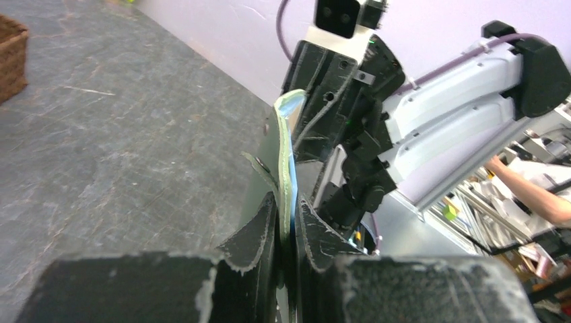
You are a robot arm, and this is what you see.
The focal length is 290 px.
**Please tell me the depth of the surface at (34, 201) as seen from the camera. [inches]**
11.2

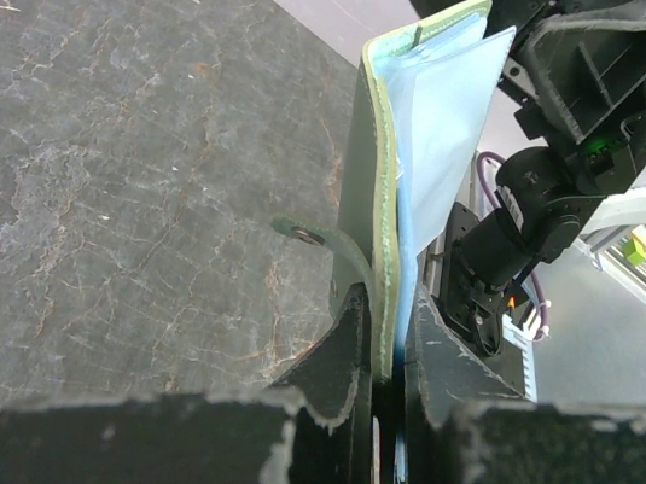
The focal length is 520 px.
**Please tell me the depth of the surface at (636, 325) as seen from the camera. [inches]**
27.4

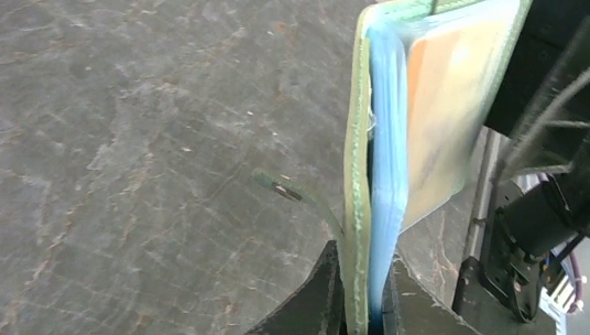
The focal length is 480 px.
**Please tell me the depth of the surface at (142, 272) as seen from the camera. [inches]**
9.9

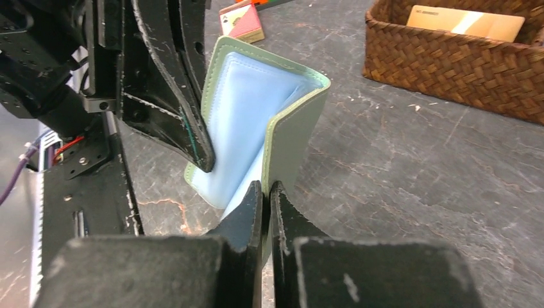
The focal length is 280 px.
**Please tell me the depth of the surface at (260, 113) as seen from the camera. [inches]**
6.0

